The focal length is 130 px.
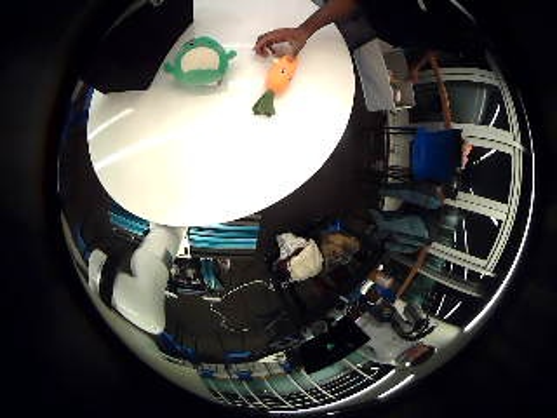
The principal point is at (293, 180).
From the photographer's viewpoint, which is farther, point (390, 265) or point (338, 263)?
point (390, 265)

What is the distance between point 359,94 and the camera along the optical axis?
1.50m

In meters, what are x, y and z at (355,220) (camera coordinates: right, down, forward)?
(0.927, 0.654, 1.769)

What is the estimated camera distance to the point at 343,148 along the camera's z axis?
1.47m

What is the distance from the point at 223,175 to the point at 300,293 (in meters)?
1.65

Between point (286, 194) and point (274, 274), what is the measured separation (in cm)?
106.8

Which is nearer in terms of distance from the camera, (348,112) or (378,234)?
(348,112)

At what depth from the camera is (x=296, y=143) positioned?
37.4 cm

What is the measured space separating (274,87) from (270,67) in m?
0.11

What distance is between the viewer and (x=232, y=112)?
0.931ft

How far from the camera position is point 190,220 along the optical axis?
0.27 meters

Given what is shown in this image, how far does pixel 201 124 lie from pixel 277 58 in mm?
272

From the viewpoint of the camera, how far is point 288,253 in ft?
3.36

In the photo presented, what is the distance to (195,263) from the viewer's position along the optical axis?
46.8 cm

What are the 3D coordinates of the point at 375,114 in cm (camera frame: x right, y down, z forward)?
(126.5, -97.1, 169.3)

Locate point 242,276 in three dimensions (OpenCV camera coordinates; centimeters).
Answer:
(-54.3, 105.9, 110.7)

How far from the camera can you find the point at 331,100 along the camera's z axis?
40.5 centimetres

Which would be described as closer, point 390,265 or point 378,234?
point 378,234

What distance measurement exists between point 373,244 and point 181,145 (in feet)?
4.26

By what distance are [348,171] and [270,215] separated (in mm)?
1077

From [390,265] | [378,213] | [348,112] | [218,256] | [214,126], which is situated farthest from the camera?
[390,265]

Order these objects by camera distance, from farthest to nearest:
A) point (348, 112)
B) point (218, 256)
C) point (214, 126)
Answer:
point (348, 112), point (218, 256), point (214, 126)

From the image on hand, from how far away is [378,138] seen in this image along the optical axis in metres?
1.79
